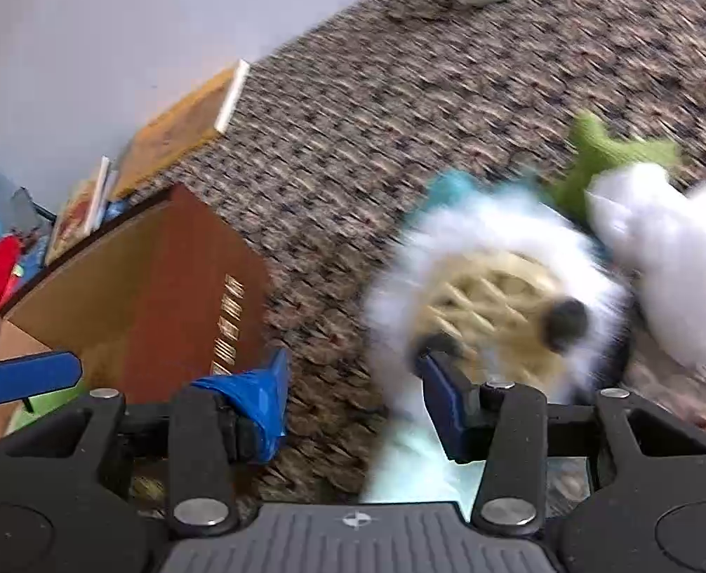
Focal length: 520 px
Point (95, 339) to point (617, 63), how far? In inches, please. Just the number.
22.5
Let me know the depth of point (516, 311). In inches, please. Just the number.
7.2
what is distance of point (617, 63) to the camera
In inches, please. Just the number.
13.2
